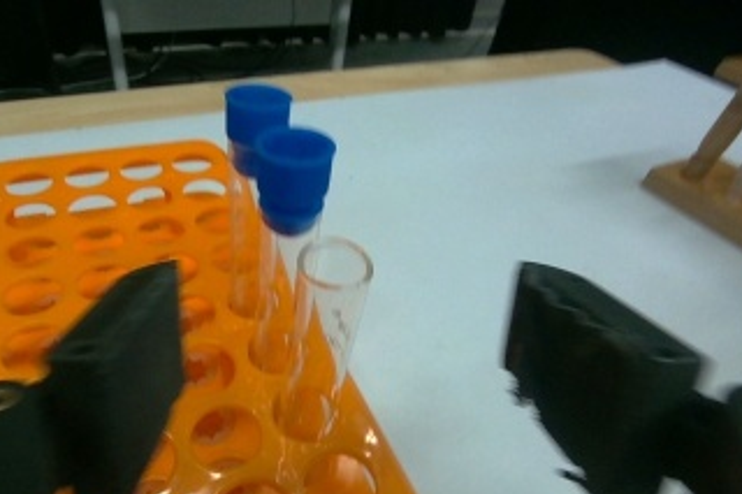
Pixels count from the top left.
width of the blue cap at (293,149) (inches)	0.6
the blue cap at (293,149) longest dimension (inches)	0.9
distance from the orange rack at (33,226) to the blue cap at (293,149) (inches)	5.1
